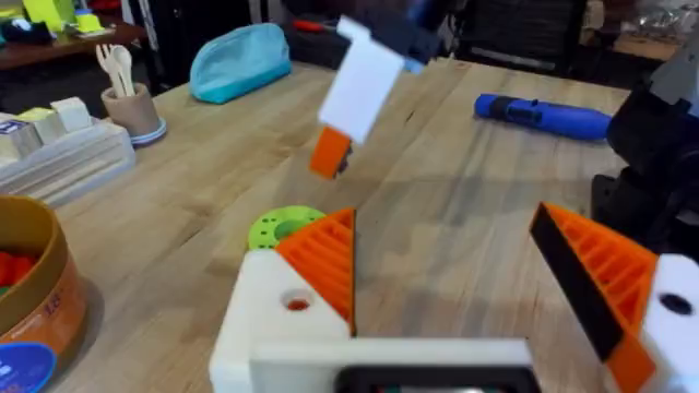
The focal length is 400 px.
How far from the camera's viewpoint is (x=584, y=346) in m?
0.33

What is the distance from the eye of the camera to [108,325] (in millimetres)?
329

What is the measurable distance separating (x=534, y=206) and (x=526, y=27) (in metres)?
1.40

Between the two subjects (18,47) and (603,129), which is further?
(18,47)

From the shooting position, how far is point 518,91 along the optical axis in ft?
2.53

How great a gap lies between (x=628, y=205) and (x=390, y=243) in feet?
0.76

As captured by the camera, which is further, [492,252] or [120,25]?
[120,25]

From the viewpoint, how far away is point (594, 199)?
0.48 m

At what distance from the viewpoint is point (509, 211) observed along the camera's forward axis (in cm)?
46.9

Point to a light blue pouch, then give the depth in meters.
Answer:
[243, 59], 0.704 meters

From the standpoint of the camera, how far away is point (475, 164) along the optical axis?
0.55 meters

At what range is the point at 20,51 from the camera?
118.5cm

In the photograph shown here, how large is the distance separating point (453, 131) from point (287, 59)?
0.37 metres

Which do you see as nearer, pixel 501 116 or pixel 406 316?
pixel 406 316

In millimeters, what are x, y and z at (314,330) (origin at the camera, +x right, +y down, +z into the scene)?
(-9, 34, 105)

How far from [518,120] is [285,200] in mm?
405

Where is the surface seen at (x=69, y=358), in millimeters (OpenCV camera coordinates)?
(-207, 118, 297)

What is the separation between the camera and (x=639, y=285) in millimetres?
123
